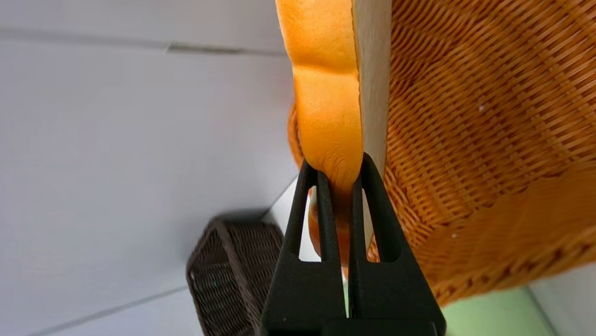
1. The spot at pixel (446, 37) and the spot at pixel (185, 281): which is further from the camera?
the spot at pixel (185, 281)
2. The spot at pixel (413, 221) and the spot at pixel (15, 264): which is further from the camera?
the spot at pixel (15, 264)
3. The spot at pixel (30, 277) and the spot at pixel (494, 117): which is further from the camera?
the spot at pixel (30, 277)
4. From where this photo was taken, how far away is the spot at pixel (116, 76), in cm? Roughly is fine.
roughly 22 centimeters
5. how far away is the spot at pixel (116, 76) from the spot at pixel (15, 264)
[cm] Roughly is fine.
roughly 34 centimeters
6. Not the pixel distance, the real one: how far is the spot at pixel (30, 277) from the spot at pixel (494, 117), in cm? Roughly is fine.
roughly 58 centimeters
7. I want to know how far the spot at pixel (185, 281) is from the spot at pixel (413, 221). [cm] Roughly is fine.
roughly 70 centimeters
